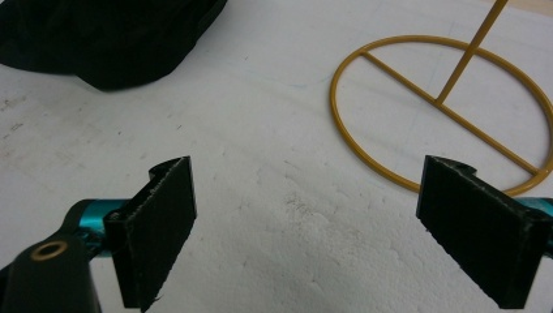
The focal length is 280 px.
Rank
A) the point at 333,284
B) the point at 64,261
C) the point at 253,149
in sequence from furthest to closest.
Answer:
the point at 253,149 → the point at 333,284 → the point at 64,261

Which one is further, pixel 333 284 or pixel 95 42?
pixel 95 42

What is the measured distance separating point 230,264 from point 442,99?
183 mm

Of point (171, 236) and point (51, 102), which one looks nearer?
point (171, 236)

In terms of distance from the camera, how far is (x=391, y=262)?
15.2cm

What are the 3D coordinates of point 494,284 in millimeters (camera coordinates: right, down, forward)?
(55, 32, 70)

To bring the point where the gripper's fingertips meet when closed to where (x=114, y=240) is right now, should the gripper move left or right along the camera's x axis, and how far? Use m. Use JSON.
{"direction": "left", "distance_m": 0.046}

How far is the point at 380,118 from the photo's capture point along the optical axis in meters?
0.21

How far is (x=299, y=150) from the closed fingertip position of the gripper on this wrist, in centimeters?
8.3

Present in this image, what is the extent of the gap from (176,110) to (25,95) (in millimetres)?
133

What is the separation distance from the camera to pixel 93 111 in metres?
0.22

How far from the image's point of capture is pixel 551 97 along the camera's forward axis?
21.4 cm

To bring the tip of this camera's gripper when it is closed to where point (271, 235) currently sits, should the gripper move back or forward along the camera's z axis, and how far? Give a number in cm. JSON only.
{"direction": "forward", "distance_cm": 5.0}

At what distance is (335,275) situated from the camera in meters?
0.15

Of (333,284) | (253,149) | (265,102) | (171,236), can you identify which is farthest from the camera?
(265,102)

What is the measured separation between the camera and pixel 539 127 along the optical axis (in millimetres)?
198

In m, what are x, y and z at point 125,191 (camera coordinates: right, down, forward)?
(-0.097, 0.022, 0.182)

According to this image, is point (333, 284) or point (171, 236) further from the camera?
point (333, 284)

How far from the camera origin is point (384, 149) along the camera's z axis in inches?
7.59

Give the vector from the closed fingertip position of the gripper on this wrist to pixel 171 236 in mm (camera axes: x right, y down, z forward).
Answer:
(-40, 17, -29)

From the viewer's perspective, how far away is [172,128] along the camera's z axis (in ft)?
0.69

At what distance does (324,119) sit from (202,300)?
140mm

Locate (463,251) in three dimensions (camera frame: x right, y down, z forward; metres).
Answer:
(0.054, 0.027, 0.081)

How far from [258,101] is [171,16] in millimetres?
90

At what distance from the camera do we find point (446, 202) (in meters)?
0.09

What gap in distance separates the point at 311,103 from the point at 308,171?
60 mm

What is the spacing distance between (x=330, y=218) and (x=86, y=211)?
12.6 cm
